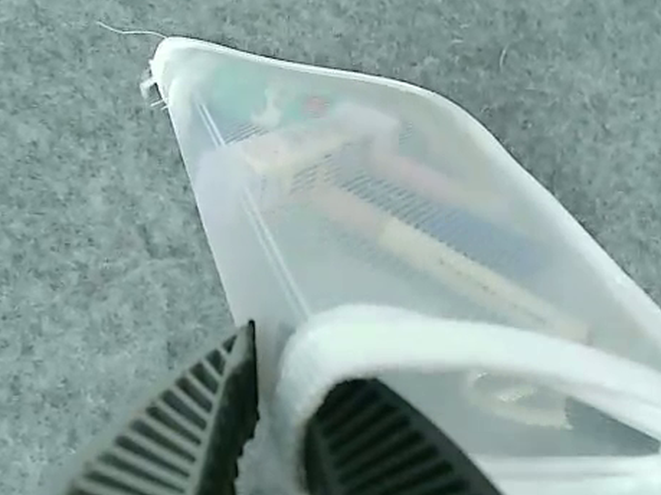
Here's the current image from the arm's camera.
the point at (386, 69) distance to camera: 330 millimetres
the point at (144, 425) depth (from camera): 101 millimetres
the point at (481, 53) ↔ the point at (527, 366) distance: 252 millimetres
